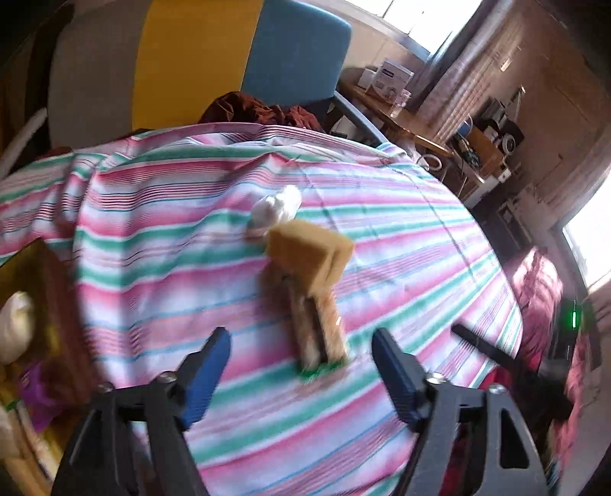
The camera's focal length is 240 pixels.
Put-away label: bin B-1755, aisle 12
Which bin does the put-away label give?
The label gives bin B-1755.
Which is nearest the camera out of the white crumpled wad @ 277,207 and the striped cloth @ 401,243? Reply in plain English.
The white crumpled wad, I think.
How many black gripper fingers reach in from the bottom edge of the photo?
Two gripper fingers
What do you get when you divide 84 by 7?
Dividing 84 by 7 gives 12.
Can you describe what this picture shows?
A black two-fingered gripper hovers over a striped cloth with a few small items on it, including a tan block-like object, in a room with a chair and a cluttered desk behind.
